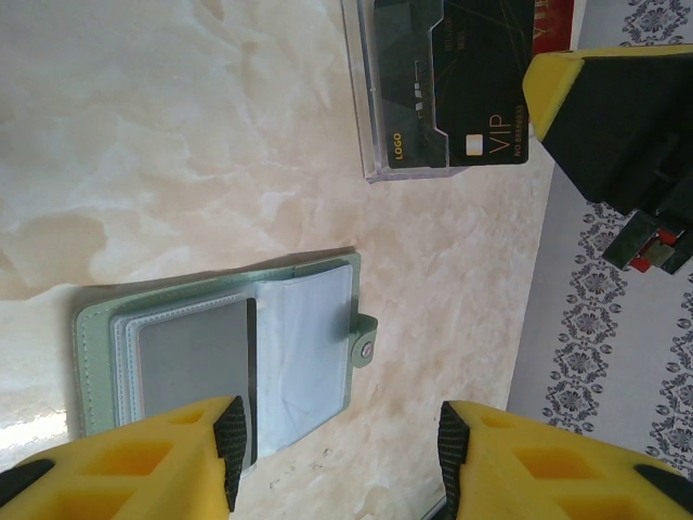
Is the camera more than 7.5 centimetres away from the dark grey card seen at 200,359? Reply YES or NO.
YES.
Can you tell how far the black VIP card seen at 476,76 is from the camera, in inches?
I'd say 8.5 inches.
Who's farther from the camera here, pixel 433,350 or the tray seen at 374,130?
Farther: pixel 433,350
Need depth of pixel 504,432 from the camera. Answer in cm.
Approximately 7.3 centimetres.
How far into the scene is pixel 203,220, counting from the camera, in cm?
That's 17.6 centimetres.
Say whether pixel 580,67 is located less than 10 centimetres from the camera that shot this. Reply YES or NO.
NO.
